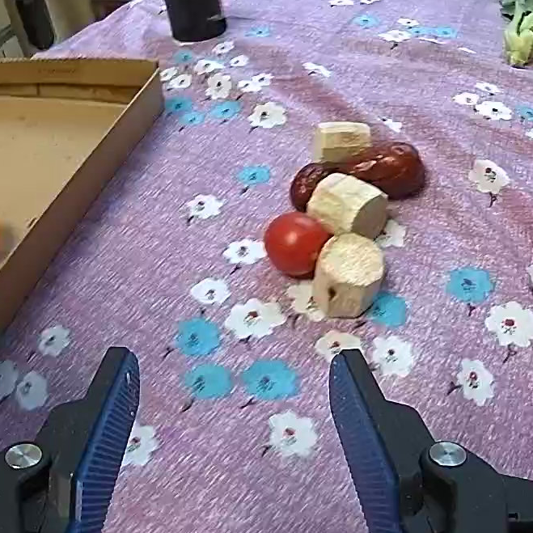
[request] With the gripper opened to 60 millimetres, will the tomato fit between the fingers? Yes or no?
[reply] yes
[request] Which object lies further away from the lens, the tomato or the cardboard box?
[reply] the cardboard box
